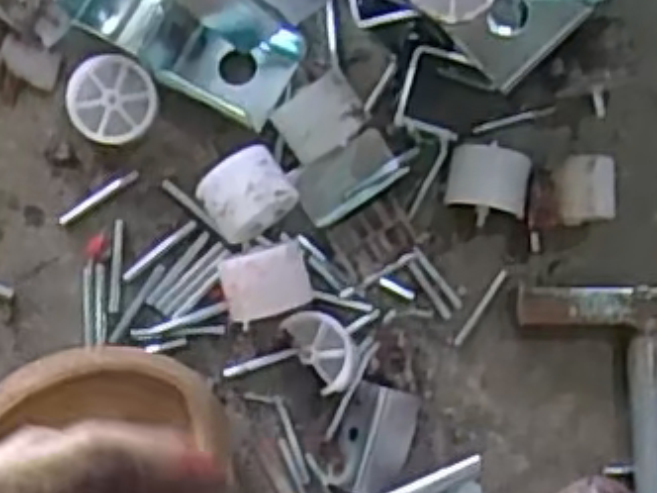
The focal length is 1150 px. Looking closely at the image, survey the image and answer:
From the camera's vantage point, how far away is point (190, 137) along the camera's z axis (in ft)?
1.573

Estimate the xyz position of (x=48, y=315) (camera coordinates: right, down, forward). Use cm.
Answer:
(-11.5, 2.8, 47.1)

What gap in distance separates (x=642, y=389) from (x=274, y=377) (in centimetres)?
15.3

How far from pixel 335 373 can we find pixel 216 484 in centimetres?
9.5

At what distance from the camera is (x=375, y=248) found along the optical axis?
473mm

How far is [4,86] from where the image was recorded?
47.3 cm

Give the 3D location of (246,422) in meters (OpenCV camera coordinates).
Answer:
(-0.034, 0.073, 0.474)

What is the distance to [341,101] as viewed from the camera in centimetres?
45.2

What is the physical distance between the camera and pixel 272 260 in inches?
17.50

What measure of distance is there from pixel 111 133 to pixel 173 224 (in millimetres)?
47

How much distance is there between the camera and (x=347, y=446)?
1.546 ft

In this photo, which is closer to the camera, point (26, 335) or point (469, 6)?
point (469, 6)

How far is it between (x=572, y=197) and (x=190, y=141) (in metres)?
0.159

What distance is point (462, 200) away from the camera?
47.6cm

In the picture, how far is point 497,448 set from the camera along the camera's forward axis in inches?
19.03

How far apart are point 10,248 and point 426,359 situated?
17.8cm

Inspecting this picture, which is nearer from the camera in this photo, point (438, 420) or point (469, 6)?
point (469, 6)

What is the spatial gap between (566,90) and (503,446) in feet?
0.497

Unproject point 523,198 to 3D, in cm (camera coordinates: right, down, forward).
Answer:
(8.1, -2.0, 47.5)

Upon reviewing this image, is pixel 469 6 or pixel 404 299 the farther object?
pixel 404 299

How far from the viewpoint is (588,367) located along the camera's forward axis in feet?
1.601
